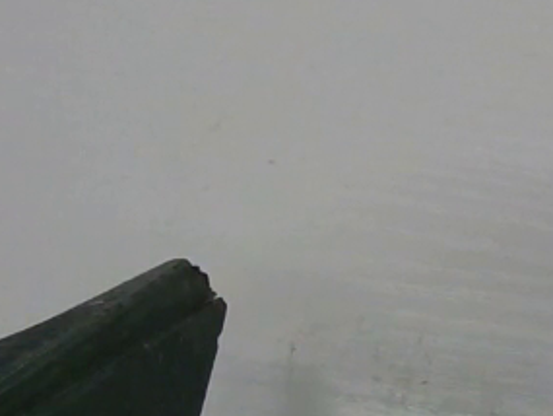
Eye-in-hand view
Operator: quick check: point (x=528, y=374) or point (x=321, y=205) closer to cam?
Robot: Point (x=528, y=374)
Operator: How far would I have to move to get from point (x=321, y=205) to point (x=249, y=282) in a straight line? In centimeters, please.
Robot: 2.5 centimetres
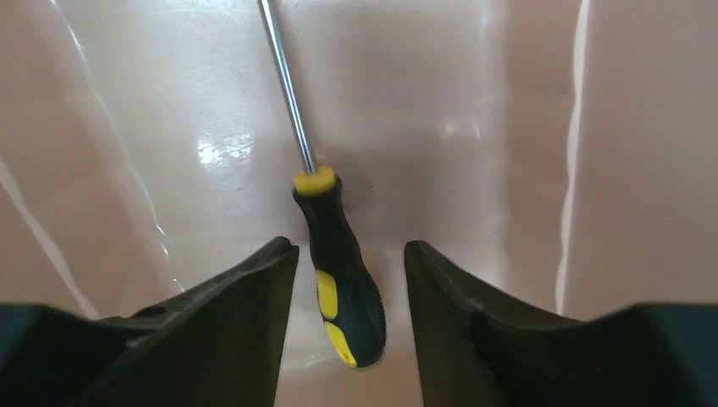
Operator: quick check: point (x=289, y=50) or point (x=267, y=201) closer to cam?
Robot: Point (x=289, y=50)
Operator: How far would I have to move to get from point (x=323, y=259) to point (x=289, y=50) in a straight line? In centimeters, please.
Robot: 8.1 centimetres
